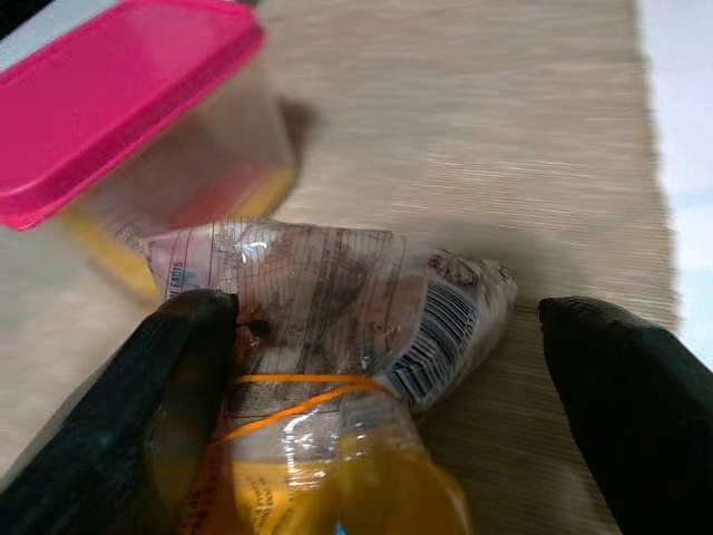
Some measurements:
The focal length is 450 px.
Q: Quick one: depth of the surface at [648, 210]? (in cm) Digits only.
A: 15.2
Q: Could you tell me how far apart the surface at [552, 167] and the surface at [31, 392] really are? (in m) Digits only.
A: 0.196
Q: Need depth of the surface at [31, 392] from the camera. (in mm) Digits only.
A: 143
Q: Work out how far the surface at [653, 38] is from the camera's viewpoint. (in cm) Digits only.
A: 21.1
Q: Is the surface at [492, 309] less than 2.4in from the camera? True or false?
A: False.
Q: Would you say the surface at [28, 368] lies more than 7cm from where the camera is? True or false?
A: True.
